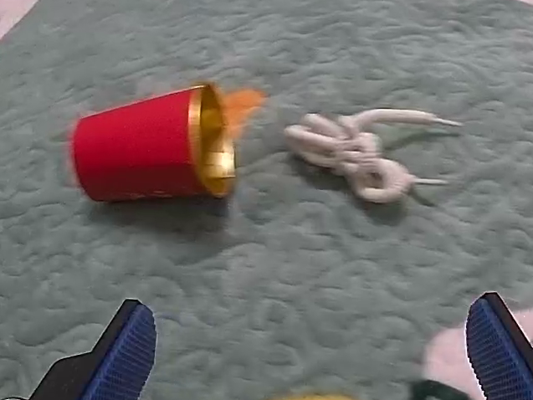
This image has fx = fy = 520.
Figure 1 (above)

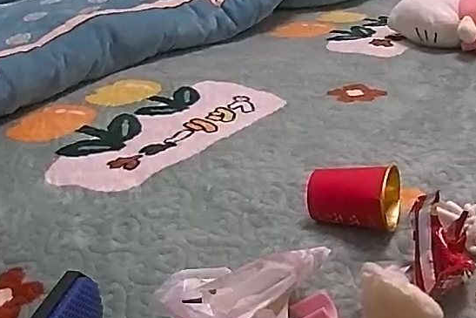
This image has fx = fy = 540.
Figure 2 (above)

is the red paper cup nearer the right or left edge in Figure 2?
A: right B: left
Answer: A
